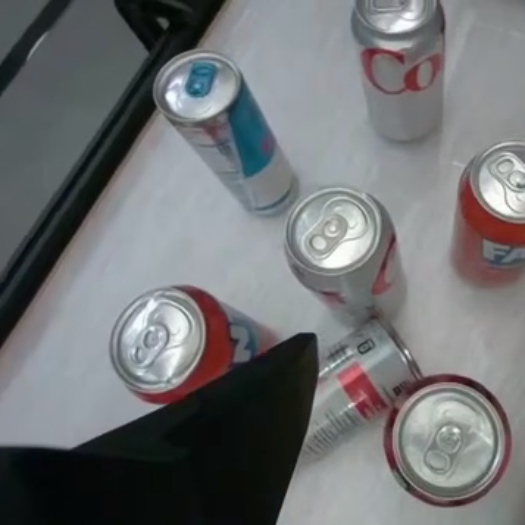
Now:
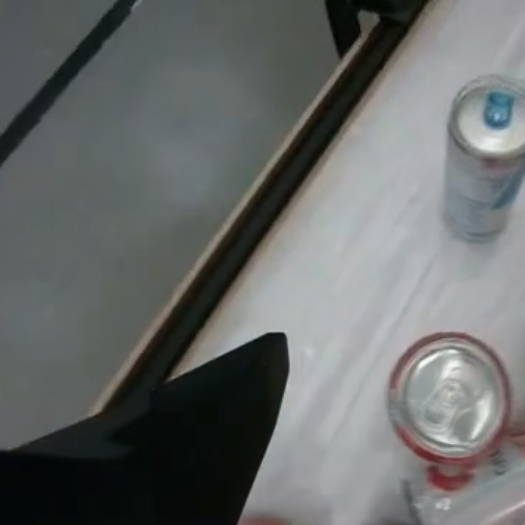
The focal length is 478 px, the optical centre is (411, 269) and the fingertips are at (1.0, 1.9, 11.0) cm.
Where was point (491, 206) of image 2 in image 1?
[244, 174]
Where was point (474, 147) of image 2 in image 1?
[185, 118]
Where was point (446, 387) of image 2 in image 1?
[149, 332]
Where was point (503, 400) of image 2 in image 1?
[206, 335]
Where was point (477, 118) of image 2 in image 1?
[182, 92]
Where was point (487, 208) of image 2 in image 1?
[240, 176]
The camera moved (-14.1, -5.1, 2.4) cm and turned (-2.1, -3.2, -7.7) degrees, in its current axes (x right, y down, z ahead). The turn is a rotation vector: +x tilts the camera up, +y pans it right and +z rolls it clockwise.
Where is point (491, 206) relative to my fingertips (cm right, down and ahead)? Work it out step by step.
Match in image 1: (244, 174)
Lens distortion: small
With the camera's turn undone = (244, 174) rotated by (2.1, 3.2, 7.7) degrees = (287, 138)
Shift in x = 287 − 491 = -204 px
Pixels from centre = 287 − 411 = -124 px
Depth = (focal length × move right − pixels from centre × move ahead) ÷ shift = (478 × (-14.1) − (-124) × 2.4) ÷ (-204) = (-6739.8 − (-297.6)) ÷ (-204) = -6442.2 ÷ (-204) = 31.6 cm
Right of the camera = (x − centre x) × depth ÷ focal length = (491 − 411) × 31.6 ÷ 478 = 5.3 cm
Down from the camera = (y − centre y) × depth ÷ focal length = (206 − 269) × 31.6 ÷ 478 = -4.2 cm
From the fingertips = (right, down, depth) − fingertips = (5.3, -4.2, 31.6) − (1.0, 1.9, 11.0) = (4.3, -6.1, 20.6) cm
Between the fingers? no
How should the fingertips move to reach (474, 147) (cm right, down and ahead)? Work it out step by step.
Match in image 1: (185, 118)
Lens distortion: small
With the camera's turn undone = (185, 118) rotated by (2.1, 3.2, 7.7) degrees = (237, 75)
Shift in x = 237 − 474 = -237 px
Pixels from centre = 237 − 411 = -174 px
Depth = (focal length × move right − pixels from centre × move ahead) ÷ shift = (478 × (-14.1) − (-174) × 2.4) ÷ (-237) = (-6739.8 − (-417.6)) ÷ (-237) = -6322.2 ÷ (-237) = 26.7 cm
Right of the camera = (x − centre x) × depth ÷ focal length = (474 − 411) × 26.7 ÷ 478 = 3.5 cm
Down from the camera = (y − centre y) × depth ÷ focal length = (147 − 269) × 26.7 ÷ 478 = -6.8 cm
From the fingertips = (right, down, depth) − fingertips = (3.5, -6.8, 26.7) − (1.0, 1.9, 11.0) = (2.5, -8.7, 15.7) cm
Between the fingers? no
